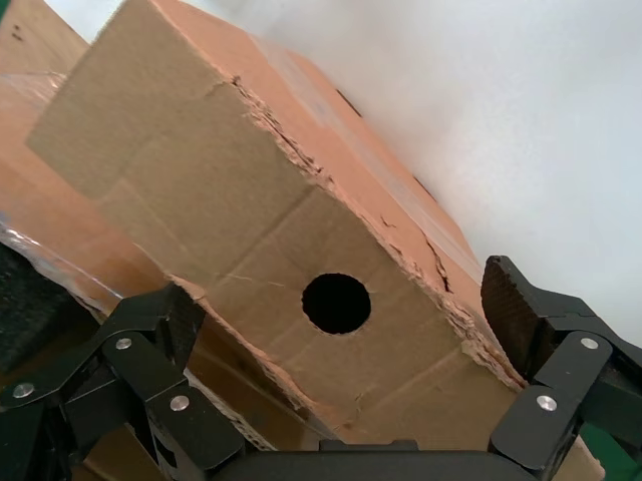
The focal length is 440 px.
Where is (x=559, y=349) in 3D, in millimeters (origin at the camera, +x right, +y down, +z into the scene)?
(56, 26, 103)

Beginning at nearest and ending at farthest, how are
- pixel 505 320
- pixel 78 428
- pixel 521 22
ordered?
pixel 78 428, pixel 505 320, pixel 521 22

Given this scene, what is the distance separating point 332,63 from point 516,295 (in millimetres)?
227

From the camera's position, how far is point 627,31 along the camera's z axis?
0.285 metres

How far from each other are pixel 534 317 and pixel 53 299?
353mm

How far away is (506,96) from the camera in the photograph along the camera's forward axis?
30.4 cm

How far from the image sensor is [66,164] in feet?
0.404

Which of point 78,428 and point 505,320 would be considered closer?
point 78,428

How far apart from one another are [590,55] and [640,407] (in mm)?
272

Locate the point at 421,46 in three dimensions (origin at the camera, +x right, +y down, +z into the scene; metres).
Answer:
(0.068, -0.131, 0.298)

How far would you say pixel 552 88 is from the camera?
30.0cm

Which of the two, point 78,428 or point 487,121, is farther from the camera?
point 487,121

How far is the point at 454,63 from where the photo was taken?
30.0 centimetres

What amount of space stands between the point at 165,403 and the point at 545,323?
99 mm

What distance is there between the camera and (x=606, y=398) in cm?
10.1

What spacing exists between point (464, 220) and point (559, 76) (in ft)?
0.377

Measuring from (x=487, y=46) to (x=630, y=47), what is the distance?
0.090 meters

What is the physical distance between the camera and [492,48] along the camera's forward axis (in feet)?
0.968

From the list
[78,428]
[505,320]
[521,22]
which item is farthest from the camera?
[521,22]

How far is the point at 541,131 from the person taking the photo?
1.015ft

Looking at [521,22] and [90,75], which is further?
[521,22]

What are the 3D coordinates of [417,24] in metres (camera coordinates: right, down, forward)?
(0.064, -0.144, 0.293)

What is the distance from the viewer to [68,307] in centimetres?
36.5
